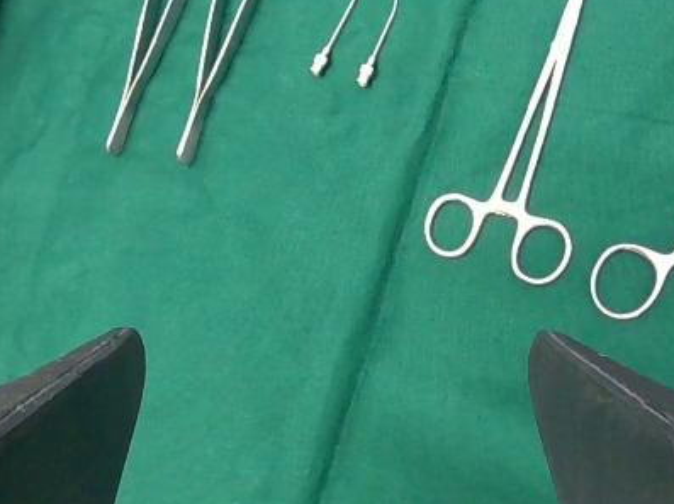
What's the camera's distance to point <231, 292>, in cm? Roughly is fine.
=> About 30 cm from the camera.
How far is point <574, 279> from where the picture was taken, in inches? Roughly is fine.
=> The depth is 10 in.
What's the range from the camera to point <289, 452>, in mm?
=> About 280 mm from the camera.
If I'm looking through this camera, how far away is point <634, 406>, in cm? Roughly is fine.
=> Point <634, 406> sits about 9 cm away.
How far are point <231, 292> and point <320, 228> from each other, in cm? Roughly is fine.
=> Estimated: 5 cm.
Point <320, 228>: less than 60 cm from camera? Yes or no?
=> yes
